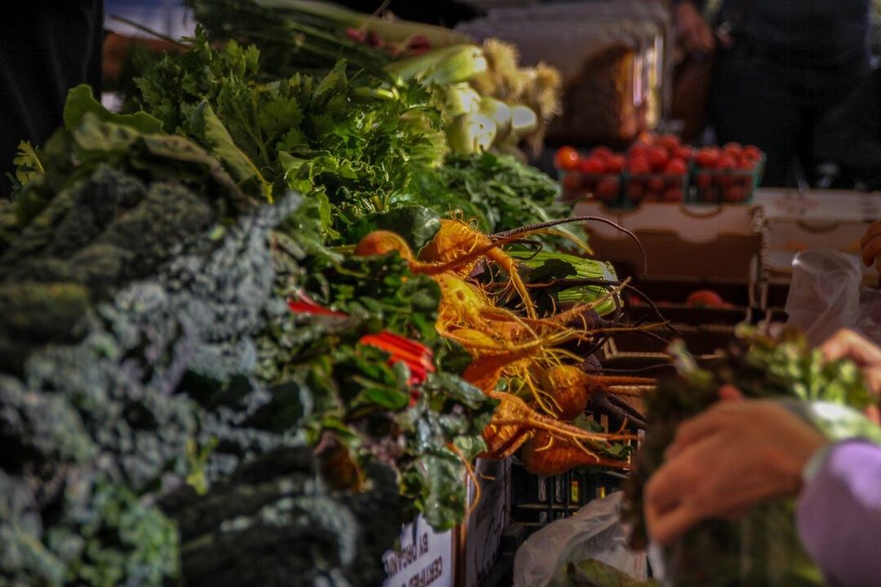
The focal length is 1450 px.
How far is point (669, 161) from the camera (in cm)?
265.3
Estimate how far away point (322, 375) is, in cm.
128.3
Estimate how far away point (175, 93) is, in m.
1.63
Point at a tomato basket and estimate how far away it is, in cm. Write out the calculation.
Pixel: (725, 184)
Endpoints: (688, 191), (761, 178)
Size in the image = sqrt((761 - 688)**2 + (191 - 178)**2) = 74 px
Physical size ~ 13.7 cm
Distance from the camera = focal length * physical size / size in the image = 1450 * 13.7 / 74 = 268.4 cm
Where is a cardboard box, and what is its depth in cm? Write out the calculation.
Pixel: (679, 240)
Endpoints: (588, 233), (759, 247)
Size in the image = sqrt((759 - 588)**2 + (247 - 233)**2) = 172 px
Physical size ~ 26.1 cm
Distance from the camera = focal length * physical size / size in the image = 1450 * 26.1 / 172 = 220.0 cm
